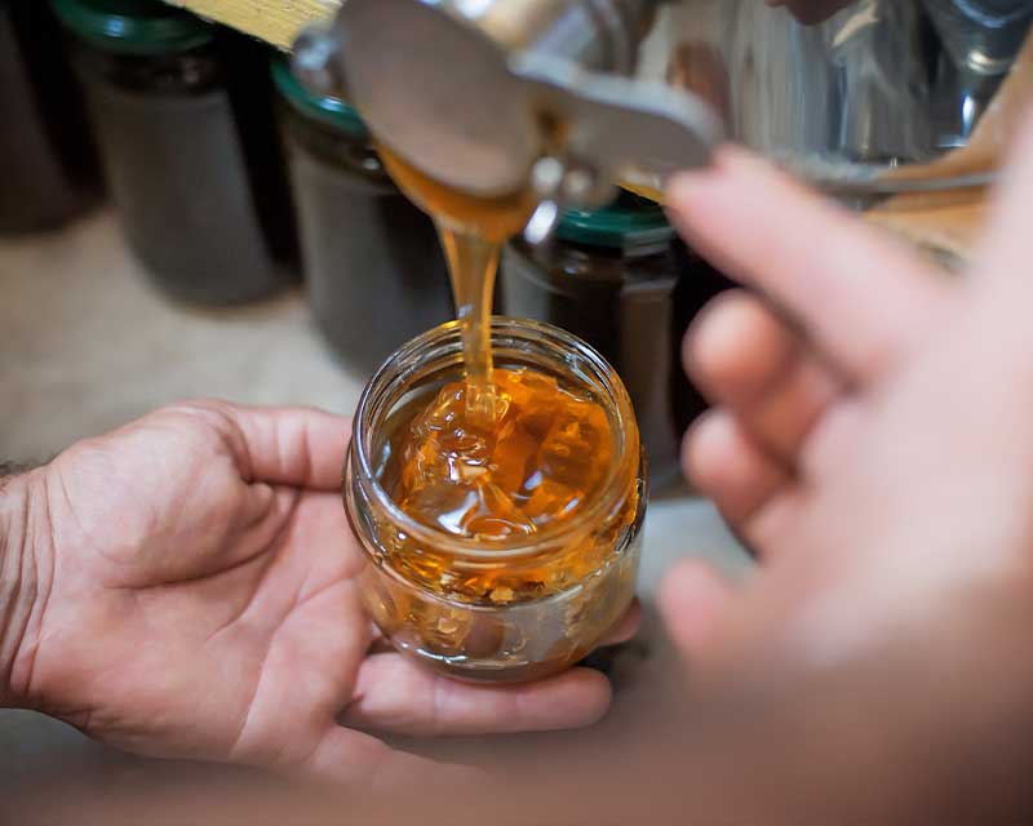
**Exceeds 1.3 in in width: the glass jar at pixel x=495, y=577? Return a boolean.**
true

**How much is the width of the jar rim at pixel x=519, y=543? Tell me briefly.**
The breadth of the jar rim at pixel x=519, y=543 is about 2.6 in.

